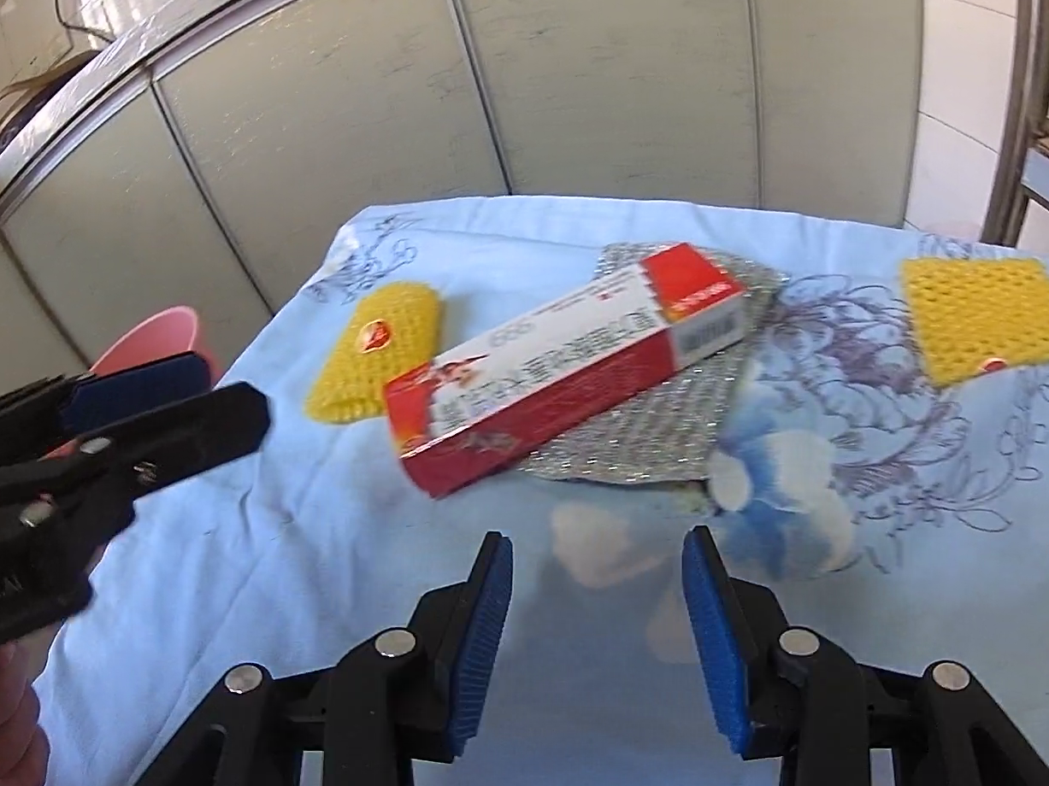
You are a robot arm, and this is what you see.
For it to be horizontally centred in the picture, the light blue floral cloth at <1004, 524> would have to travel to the left.
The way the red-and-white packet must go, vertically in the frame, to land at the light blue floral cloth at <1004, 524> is down.
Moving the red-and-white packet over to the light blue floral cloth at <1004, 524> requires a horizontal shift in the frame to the right.
